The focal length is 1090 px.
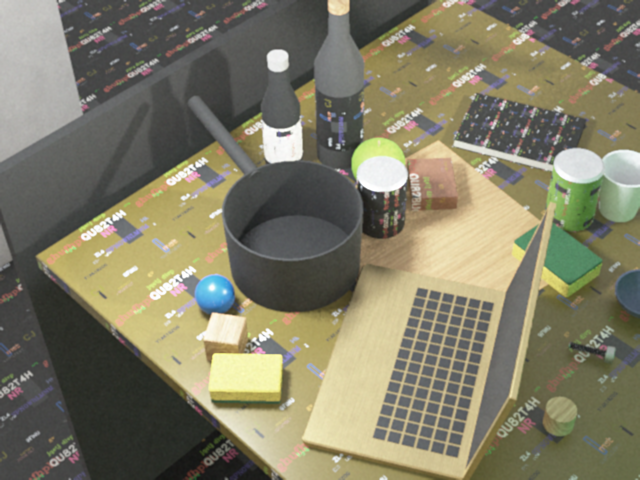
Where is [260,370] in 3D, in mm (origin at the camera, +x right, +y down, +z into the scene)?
(-79, 174, 1449)

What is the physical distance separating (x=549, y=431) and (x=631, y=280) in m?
0.289

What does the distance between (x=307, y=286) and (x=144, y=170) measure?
0.432m

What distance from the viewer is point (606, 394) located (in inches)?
56.98

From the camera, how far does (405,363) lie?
1472 millimetres

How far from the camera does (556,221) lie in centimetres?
164.5

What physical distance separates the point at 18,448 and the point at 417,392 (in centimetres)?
128.1

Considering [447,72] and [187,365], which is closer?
[187,365]

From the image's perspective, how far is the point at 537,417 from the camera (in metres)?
1.425

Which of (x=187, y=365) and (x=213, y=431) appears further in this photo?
(x=213, y=431)

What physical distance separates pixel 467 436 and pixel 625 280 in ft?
1.172

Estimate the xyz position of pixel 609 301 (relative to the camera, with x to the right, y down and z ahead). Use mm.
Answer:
(415, 88, 1557)

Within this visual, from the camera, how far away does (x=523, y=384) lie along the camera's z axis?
1.461 meters

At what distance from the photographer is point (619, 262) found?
5.273ft

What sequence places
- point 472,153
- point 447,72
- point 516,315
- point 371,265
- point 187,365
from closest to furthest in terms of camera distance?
point 516,315 < point 187,365 < point 371,265 < point 472,153 < point 447,72

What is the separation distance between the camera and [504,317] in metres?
1.468

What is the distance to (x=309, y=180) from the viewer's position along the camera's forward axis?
162.5cm
